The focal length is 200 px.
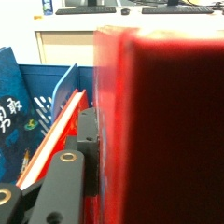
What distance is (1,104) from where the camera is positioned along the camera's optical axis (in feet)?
0.668

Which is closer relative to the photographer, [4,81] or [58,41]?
[4,81]

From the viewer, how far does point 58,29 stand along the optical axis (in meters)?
1.275

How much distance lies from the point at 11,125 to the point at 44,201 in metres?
0.191

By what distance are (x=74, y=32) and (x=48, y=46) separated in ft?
0.691

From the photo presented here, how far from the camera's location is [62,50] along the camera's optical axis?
1354 mm

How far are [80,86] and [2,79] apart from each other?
0.091 metres

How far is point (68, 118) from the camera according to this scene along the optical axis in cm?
18.5

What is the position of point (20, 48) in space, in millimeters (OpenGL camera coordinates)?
(-636, 437, -1337)

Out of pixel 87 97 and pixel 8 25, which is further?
pixel 8 25

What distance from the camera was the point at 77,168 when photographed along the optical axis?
0.227 feet

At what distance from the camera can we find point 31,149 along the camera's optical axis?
26.0cm

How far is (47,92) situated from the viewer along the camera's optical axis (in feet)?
0.871

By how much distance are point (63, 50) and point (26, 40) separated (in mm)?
257

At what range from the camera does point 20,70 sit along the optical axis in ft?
0.814

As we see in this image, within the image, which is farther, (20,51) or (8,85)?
(20,51)

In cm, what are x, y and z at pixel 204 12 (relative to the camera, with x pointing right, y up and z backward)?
(56.8, 61.4, -131.6)

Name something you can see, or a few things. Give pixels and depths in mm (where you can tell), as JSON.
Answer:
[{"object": "red book", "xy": [191, 131]}, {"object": "red-orange book", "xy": [55, 131], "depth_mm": 170}]
